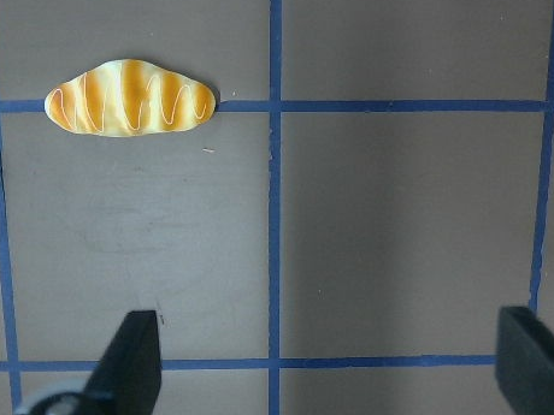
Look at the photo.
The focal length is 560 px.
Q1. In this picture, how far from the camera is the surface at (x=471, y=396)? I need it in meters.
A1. ~0.539 meters

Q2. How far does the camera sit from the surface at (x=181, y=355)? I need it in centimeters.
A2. ~52.8 centimeters

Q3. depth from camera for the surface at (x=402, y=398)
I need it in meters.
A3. ~0.539 meters

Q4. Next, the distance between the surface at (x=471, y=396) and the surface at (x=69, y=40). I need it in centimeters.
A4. ~48.5 centimeters

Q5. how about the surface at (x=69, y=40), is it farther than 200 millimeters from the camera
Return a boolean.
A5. true

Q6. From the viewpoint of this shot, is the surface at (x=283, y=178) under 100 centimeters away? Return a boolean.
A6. true

